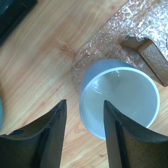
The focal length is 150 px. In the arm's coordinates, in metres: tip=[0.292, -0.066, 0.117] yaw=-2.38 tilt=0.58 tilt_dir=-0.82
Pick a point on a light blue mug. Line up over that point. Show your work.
Light blue mug: at (120, 98)
Where the gripper would land: (85, 103)
Offset right in the picture ≈ 0.054 m
Offset up in the picture ≈ -0.023 m (measured parallel to the ground, though from here the point appears above the landing spot)
Picture right, in the arm's axes = (cos(yaw), sin(yaw)) = (cos(-2.38), sin(-2.38)) = (-0.724, -0.690)
Picture up, in the arm's axes = (-sin(yaw), cos(yaw)) = (0.690, -0.724)
Move = offset right × picture right + offset up × picture up = 0.054 × (-0.724, -0.690) + (-0.023) × (0.690, -0.724) = (-0.055, -0.021) m
Goal = tip + move = (0.292, -0.066) + (-0.055, -0.021) = (0.237, -0.087) m
Length of the move = √((-0.055)² + (-0.021)²) = 0.059 m
Lined up already (within 0.02 m)? 0.059 ≥ 0.02, so no
